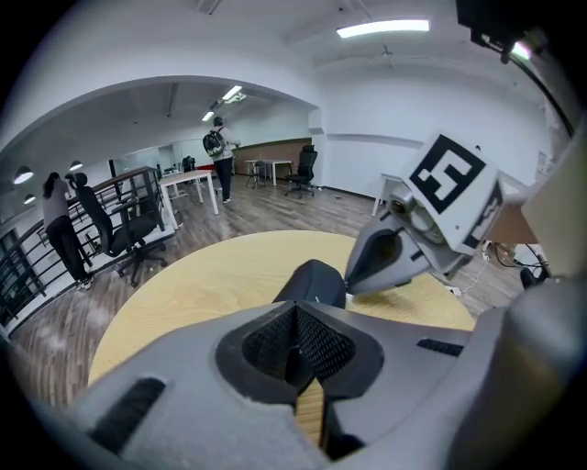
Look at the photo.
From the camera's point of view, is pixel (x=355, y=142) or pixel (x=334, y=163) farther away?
Pixel (x=334, y=163)
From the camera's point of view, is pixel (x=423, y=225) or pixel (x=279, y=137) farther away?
Pixel (x=279, y=137)
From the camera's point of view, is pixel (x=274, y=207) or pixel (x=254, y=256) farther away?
Pixel (x=274, y=207)
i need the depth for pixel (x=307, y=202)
2.78 m
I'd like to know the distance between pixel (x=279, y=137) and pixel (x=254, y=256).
5.01 m
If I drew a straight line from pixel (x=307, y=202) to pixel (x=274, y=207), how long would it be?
0.70 m
